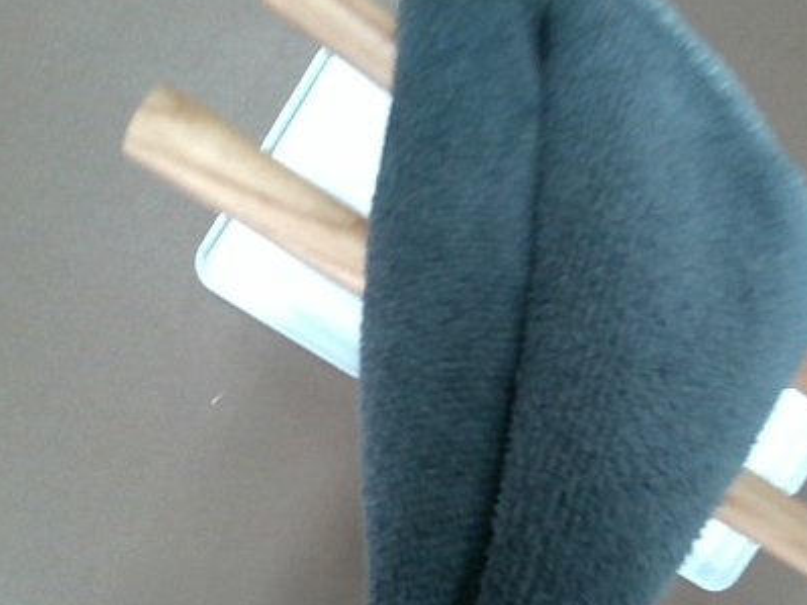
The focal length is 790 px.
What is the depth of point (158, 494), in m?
0.28
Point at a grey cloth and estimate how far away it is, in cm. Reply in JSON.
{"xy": [593, 282], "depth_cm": 11.9}
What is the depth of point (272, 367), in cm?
28.2
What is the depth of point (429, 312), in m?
0.12
